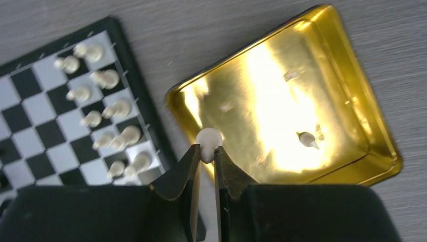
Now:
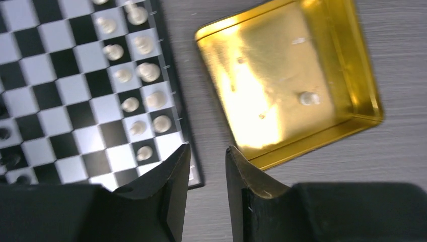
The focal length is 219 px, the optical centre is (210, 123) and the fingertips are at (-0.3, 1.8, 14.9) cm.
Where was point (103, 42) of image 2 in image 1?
[82, 110]
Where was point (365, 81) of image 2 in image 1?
[372, 115]
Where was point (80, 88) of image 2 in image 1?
[68, 156]
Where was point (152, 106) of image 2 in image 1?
[139, 166]
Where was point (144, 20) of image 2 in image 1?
[116, 83]
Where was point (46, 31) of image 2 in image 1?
[28, 106]
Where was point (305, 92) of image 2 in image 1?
[304, 133]
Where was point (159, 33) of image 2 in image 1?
[134, 92]
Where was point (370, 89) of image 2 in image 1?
[380, 125]
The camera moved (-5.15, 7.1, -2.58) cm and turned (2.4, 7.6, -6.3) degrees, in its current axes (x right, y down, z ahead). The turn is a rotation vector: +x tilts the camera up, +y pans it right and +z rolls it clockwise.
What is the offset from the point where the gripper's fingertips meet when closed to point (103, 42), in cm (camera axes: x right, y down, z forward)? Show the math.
Match in image 1: (82, 110)
Lens distortion: small
With the camera's turn undone = (82, 110) rotated by (-2.4, -7.6, 6.3) degrees = (42, 101)
Shift in x = 42 - 103 = -61 px
Pixels from centre = 42 - 210 = -168 px
Depth = (focal length × move right - pixels from centre × move ahead) / shift = (219 × (-5.15) - (-168) × (-2.58)) / (-61) = (-1127.85 - 433.44) / (-61) = -1561.29 / (-61) = 25.6 cm
Right of the camera ≈ -12.7 cm
Down from the camera ≈ -9.6 cm
From the fingertips = (right, down, depth) - fingertips = (-12.7, -9.6, 25.6) - (-0.3, 1.8, 14.9) = (-12.4, -11.4, 10.7) cm
Between the fingers? no
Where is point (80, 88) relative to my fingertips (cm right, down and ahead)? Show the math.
Match in image 1: (68, 156)
Lens distortion: small
With the camera's turn undone = (68, 156) rotated by (-2.4, -7.6, 6.3) degrees = (18, 150)
Shift in x = 18 - 80 = -62 px
Pixels from centre = 18 - 210 = -192 px
Depth = (focal length × move right - pixels from centre × move ahead) / shift = (219 × (-5.15) - (-192) × (-2.58)) / (-62) = (-1127.85 - 495.36) / (-62) = -1623.21 / (-62) = 26.2 cm
Right of the camera ≈ -15.8 cm
Down from the camera ≈ -4.2 cm
From the fingertips = (right, down, depth) - fingertips = (-15.8, -4.2, 26.2) - (-0.3, 1.8, 14.9) = (-15.5, -6.0, 11.3) cm
Between the fingers? no
